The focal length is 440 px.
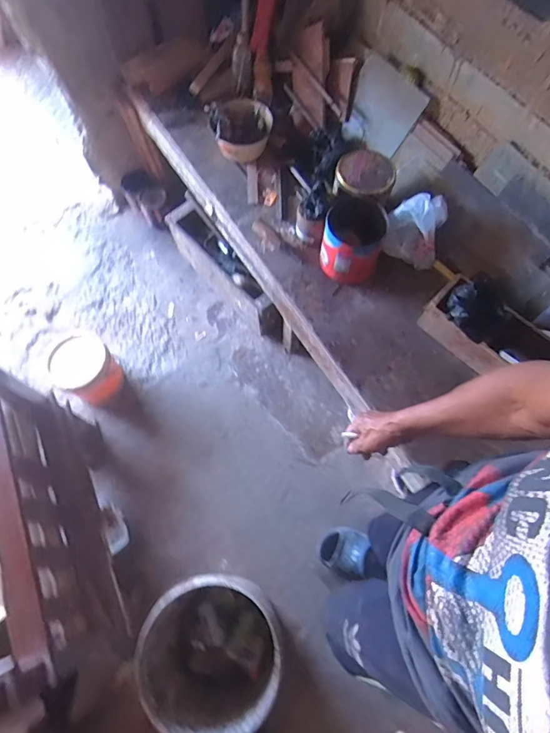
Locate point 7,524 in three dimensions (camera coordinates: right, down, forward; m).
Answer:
(-0.497, 0.293, 0.809)

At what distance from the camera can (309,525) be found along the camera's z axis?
1360mm

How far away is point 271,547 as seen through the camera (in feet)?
4.446

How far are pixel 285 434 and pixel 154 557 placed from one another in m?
0.548

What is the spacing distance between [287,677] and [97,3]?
1918 mm

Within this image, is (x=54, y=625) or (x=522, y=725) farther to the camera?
(x=54, y=625)

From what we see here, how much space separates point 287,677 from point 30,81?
2.701 m

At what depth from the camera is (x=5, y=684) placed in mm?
623

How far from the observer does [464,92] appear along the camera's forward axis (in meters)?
1.021

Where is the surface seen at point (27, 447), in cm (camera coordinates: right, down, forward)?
(-60.1, 19.8, 105.7)

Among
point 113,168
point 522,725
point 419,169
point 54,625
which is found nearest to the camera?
point 522,725

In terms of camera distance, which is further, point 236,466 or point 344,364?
point 236,466

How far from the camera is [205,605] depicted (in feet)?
3.850

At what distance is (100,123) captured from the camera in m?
1.511

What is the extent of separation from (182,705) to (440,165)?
145.3 centimetres

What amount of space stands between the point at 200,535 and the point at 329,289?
0.860 metres

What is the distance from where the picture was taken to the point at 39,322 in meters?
1.649

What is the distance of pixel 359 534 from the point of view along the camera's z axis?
4.285ft

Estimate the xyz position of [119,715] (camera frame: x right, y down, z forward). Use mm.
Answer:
(-339, 759, 948)

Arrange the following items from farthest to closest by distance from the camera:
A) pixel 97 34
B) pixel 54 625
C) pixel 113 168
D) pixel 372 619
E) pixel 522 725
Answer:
pixel 113 168 > pixel 97 34 > pixel 54 625 > pixel 372 619 > pixel 522 725

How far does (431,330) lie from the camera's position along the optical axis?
3.541ft

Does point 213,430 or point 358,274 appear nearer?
point 358,274

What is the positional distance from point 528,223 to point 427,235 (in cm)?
22.3
